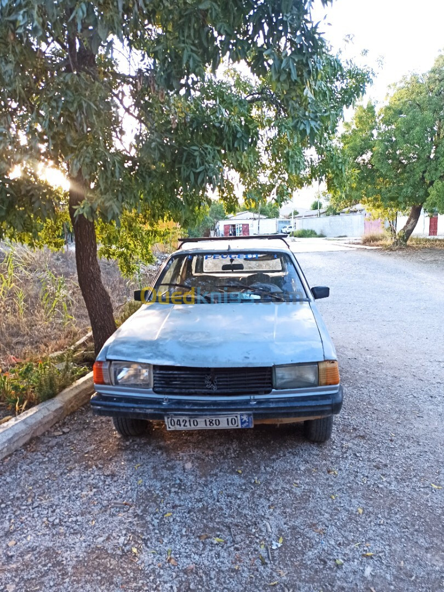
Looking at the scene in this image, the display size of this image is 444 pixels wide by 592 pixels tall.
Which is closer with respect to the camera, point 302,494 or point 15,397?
point 302,494

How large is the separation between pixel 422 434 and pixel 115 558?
254 centimetres

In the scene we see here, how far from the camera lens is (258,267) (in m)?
4.42

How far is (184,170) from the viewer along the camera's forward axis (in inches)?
127

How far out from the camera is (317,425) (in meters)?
3.13

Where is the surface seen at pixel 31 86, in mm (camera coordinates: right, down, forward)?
(-1489, -1634, 3270)

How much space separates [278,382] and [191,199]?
173cm

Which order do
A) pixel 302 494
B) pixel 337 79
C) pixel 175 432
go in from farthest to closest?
1. pixel 337 79
2. pixel 175 432
3. pixel 302 494

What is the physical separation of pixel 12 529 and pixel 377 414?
2.98m

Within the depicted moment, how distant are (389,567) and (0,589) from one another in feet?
6.26

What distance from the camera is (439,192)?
1655 cm

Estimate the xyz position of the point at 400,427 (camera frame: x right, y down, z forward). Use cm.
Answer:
(153, 112, 357)

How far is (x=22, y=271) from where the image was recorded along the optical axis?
24.4 feet

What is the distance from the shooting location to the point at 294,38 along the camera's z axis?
106 inches

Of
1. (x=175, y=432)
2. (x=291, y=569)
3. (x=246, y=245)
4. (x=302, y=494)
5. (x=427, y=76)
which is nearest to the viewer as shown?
(x=291, y=569)

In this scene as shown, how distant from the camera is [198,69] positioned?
2803 mm

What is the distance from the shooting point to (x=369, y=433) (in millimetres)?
3467

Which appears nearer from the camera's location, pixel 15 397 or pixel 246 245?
pixel 15 397

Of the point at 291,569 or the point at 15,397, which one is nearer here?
the point at 291,569

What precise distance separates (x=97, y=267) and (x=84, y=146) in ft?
6.57

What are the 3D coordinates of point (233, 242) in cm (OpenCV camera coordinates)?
(14, -62, 482)

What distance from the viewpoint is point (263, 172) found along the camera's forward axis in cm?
530

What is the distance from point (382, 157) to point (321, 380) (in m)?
17.8
